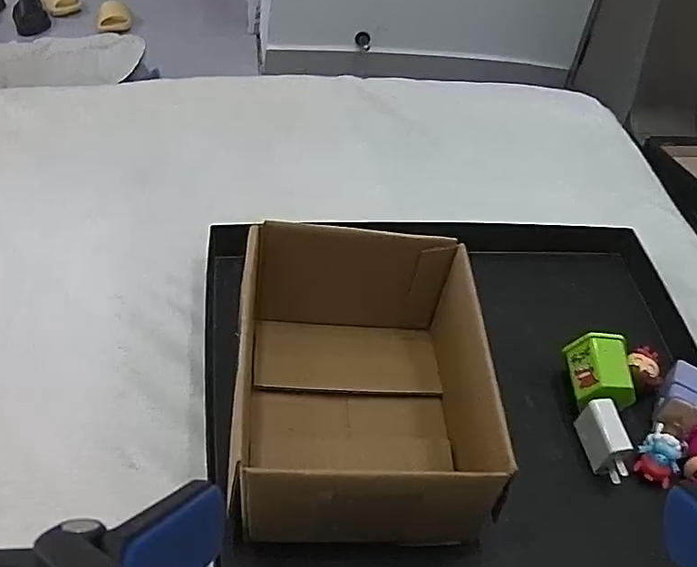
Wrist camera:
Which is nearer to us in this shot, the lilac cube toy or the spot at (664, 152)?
the lilac cube toy

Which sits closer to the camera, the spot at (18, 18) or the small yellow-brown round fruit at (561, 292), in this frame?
I can't see the small yellow-brown round fruit here.

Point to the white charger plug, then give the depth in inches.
(605, 437), 17.8 inches

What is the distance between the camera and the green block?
19.0 inches

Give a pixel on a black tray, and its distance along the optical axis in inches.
(546, 564), 16.1 inches

